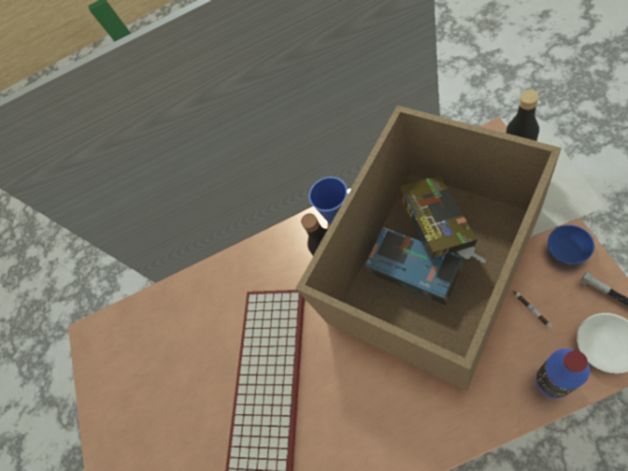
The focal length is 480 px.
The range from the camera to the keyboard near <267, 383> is 94.9 centimeters.
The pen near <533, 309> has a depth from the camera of 88.1 centimeters.
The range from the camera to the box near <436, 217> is 89.8 centimeters.
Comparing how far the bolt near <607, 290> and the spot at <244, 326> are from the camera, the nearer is the bolt near <607, 290>.
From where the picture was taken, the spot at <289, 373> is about 94.6 centimeters away.
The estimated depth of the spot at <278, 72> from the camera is 118.4 centimeters.
